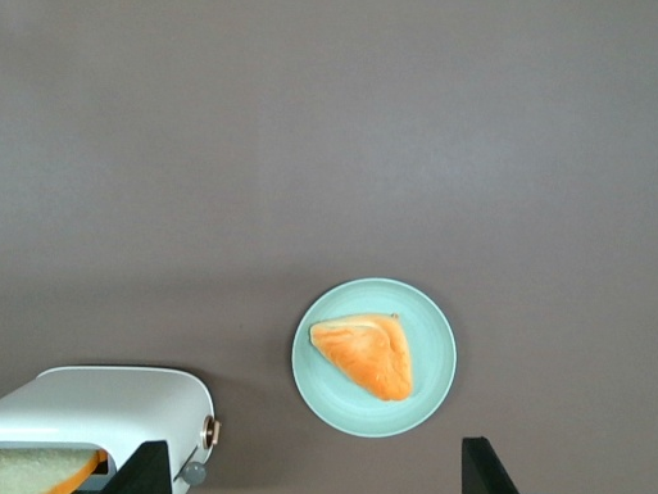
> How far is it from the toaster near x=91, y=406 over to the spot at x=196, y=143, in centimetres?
31.8 cm
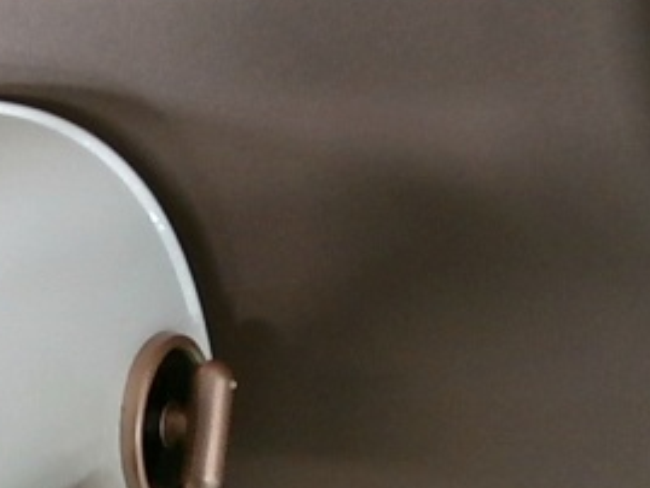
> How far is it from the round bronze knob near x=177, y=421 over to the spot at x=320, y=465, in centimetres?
5.7 cm
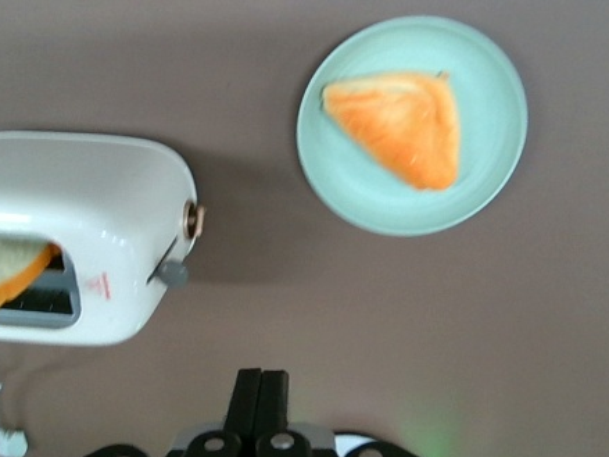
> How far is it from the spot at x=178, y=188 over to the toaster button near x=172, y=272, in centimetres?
9.7 cm
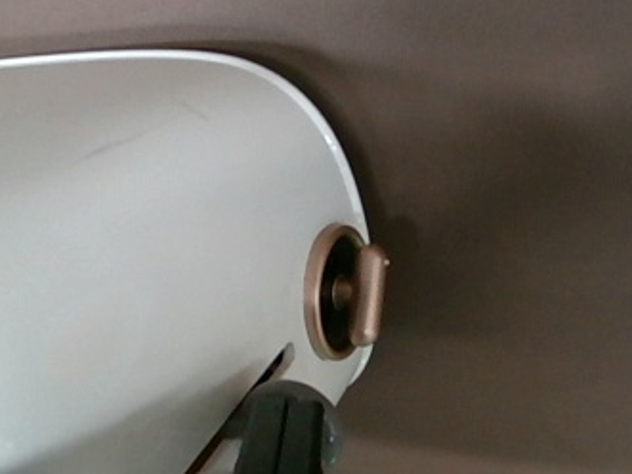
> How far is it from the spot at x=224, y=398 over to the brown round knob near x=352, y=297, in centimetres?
5.9 cm
